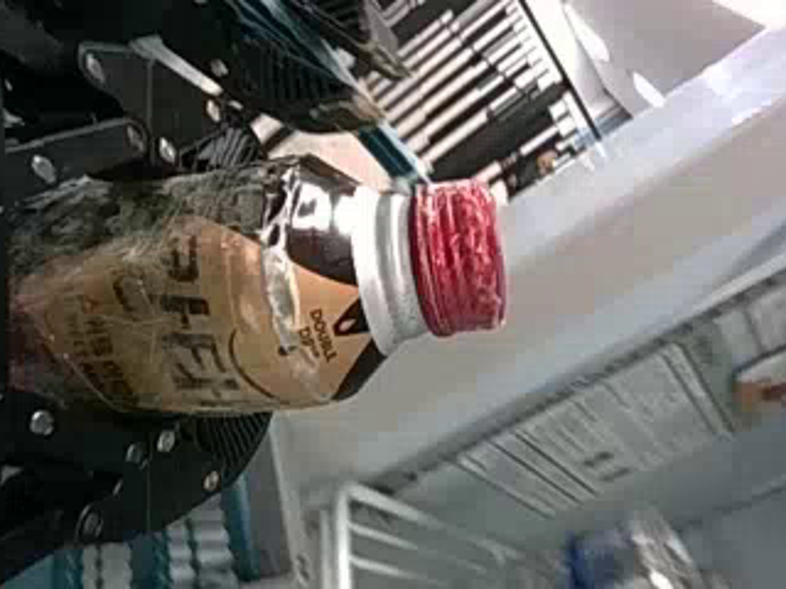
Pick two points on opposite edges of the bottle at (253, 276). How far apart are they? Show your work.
Actual size ≈ 5.6 cm
Edge pixels: (243, 170), (266, 409)
Size in the image = √((266 - 243)² + (409 - 170)²) = 240 px
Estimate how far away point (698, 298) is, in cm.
24.9
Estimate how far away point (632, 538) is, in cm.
21.2
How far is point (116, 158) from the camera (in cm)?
11.3
